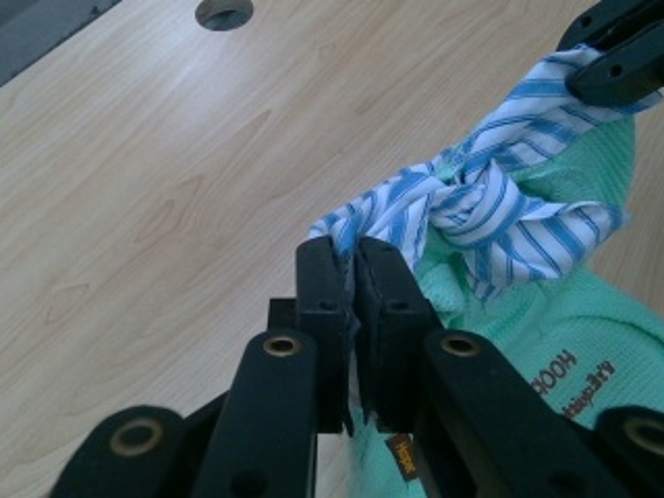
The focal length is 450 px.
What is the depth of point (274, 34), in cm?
35.8
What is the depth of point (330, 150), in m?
0.305
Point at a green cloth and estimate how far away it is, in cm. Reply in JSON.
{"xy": [584, 343], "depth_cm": 22.6}
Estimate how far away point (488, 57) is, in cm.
33.7
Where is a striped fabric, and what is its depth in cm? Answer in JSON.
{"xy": [490, 208], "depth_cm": 10.4}
